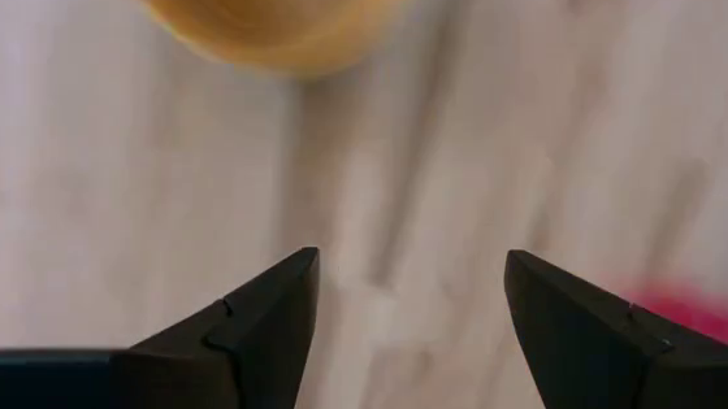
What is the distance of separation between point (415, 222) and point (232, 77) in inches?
5.59

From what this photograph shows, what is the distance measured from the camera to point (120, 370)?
1.51 inches

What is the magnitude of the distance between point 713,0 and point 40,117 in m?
0.414

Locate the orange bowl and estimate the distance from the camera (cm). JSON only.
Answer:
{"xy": [273, 8], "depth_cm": 22.6}

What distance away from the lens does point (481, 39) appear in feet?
0.821

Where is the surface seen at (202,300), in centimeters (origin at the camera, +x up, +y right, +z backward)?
(-6.1, -10.3, -27.3)

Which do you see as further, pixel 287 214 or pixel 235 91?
pixel 287 214

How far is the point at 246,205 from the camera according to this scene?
26.0 centimetres

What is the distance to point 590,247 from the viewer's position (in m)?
0.301

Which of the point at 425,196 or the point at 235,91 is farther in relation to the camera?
the point at 425,196

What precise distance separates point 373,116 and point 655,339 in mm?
211

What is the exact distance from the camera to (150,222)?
0.838 ft

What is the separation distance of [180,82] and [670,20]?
308 millimetres

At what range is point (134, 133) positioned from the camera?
24.1cm

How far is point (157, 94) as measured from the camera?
236 millimetres

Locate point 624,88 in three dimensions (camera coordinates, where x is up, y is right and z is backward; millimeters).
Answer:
(77, 174, -270)

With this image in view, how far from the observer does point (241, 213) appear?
0.261m
